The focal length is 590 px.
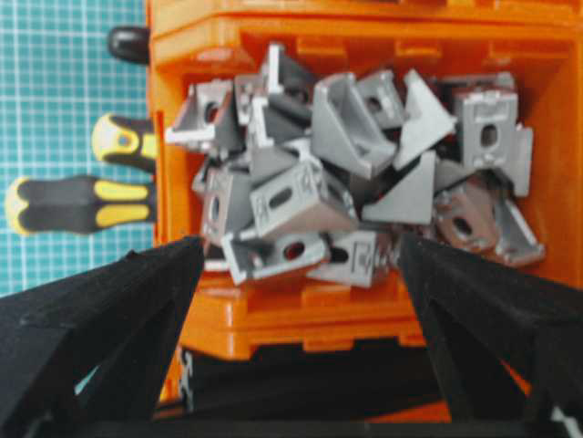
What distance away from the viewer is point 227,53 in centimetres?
21.3

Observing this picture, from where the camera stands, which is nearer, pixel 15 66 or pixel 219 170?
pixel 219 170

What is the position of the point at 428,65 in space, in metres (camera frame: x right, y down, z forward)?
(0.055, -0.063, 0.231)

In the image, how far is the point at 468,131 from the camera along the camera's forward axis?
232 millimetres

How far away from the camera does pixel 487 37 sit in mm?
215

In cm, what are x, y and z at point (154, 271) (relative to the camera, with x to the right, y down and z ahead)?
(-2.7, 0.9, 12.1)

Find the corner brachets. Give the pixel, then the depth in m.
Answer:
(341, 130), 0.217 m

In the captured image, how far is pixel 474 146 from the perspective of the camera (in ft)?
0.769

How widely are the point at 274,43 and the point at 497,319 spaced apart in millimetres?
148

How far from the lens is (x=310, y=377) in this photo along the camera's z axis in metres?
0.237

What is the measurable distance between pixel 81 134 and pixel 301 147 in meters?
0.283

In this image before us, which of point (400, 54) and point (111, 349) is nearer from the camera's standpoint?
point (111, 349)

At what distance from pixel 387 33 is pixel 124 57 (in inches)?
5.82

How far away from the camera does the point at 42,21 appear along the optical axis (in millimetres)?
447

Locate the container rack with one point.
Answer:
(301,314)

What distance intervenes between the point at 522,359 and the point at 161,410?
169 millimetres

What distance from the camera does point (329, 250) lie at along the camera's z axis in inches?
9.14

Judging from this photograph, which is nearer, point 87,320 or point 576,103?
point 87,320

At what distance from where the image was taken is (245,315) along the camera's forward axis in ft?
0.667
